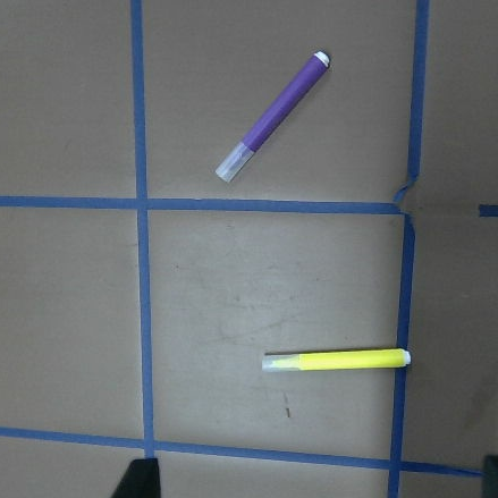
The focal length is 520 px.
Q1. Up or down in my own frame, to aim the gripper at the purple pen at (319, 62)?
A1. up

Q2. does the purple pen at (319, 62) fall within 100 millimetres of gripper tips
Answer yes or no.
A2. no

